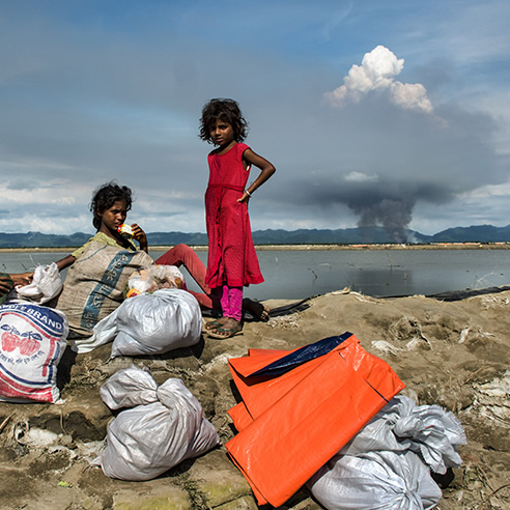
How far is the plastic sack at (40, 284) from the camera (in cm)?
350.0
